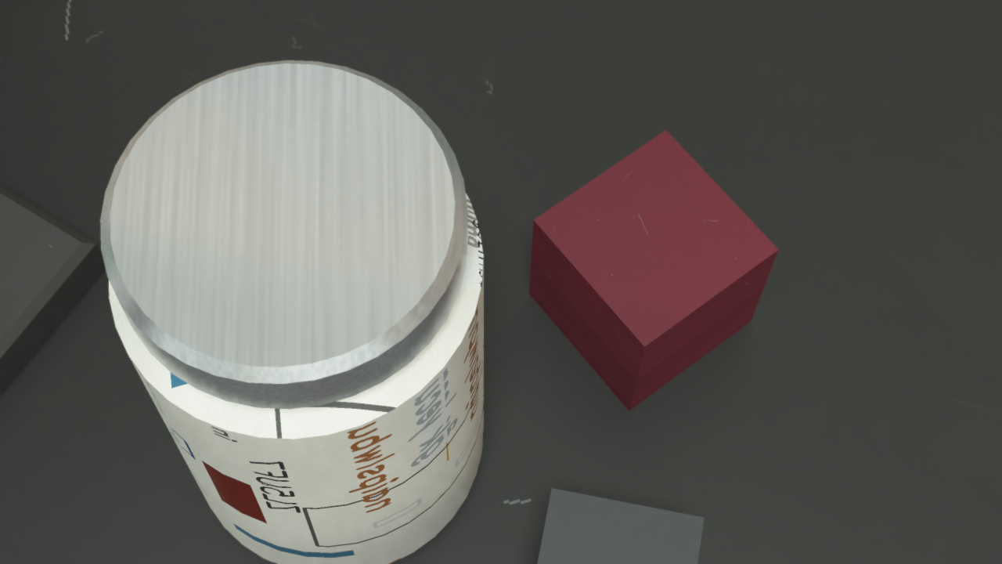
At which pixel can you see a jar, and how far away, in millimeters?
(304,307), 243 millimeters

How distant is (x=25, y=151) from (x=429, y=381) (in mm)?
173

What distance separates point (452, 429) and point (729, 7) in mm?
168

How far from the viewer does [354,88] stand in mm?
261

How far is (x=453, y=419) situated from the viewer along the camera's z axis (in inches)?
11.36

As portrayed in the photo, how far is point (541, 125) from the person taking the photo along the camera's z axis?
39.0 centimetres

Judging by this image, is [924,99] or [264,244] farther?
[924,99]

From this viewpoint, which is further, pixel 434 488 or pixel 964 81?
pixel 964 81

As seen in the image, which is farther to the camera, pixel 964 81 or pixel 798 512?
pixel 964 81

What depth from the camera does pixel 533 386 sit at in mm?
359

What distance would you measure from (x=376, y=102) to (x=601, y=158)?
13.5 cm

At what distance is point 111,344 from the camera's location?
36.3 cm

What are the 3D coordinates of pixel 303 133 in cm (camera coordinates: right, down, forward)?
(-3.3, -2.5, 25.7)

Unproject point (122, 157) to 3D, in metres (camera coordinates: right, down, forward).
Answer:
(-0.063, -0.021, 0.256)

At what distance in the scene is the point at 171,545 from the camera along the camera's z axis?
0.342 meters

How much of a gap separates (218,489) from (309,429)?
52 millimetres

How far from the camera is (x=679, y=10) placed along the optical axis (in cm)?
40.6

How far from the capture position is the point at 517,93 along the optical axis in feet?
1.294
